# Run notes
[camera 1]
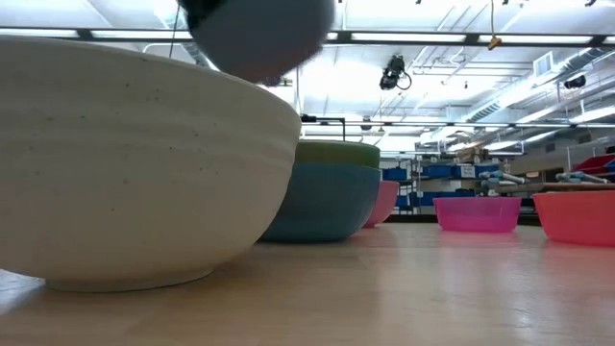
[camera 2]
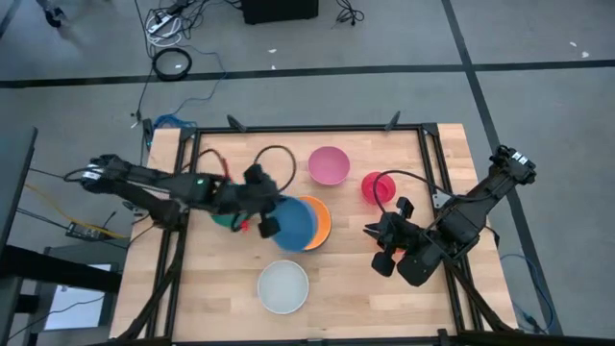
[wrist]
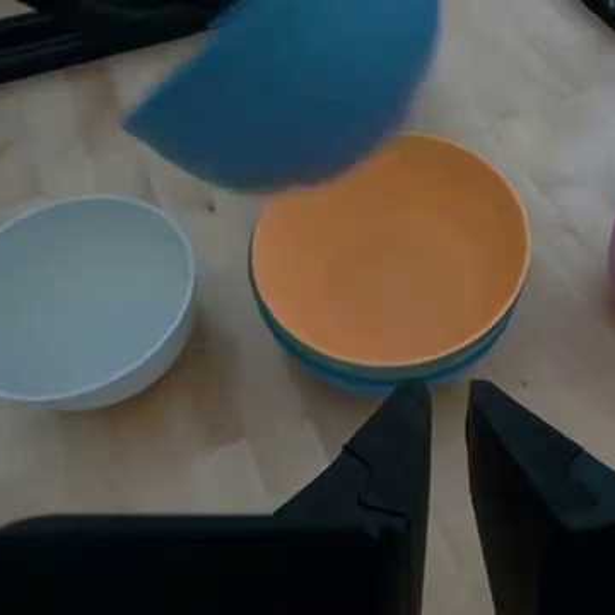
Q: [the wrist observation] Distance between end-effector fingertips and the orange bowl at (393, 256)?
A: 276 millimetres.
